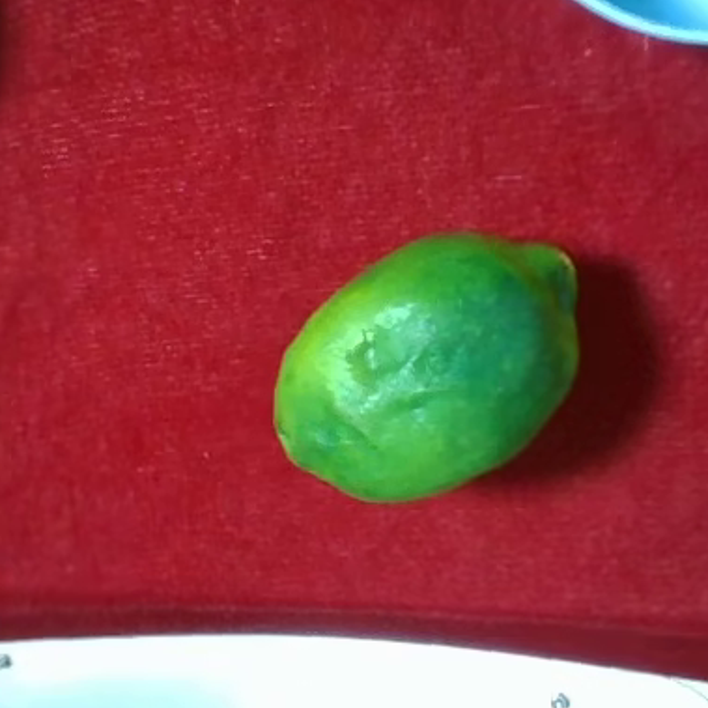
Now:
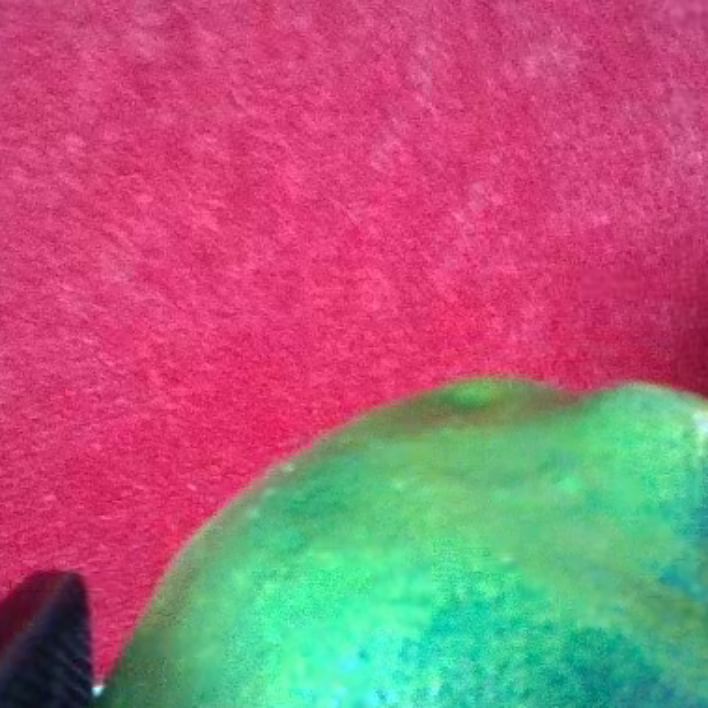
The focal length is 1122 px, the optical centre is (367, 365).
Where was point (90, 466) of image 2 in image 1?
[138, 425]
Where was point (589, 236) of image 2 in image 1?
hidden
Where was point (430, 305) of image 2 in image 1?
hidden
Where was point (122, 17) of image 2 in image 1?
[227, 103]
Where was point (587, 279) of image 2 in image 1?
hidden
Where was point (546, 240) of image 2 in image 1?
hidden
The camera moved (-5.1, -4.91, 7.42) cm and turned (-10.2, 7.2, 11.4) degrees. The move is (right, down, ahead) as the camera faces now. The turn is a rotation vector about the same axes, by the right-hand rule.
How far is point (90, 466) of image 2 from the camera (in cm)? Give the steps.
Same point in image 1: (138, 425)
Lens distortion: small
Without the rotation = (138, 425) rotated by (10.2, -7.2, -11.4) degrees = (-17, 285)
Shift in y = 285 − 466 = -181 px
Pixels from centre = 285 − 365 = -80 px
Depth = (focal length × move down − pixels from centre × move ahead) ÷ shift = (1122 × (-4.91) − (-80) × 7.42) ÷ (-181) = (-5509.02 − (-593.6)) ÷ (-181) = -4915.42 ÷ (-181) = 27.2 cm
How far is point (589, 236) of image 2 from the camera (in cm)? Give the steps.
Same point in image 1: hidden, so can't triangulate
Depth ≈ 23.8 cm
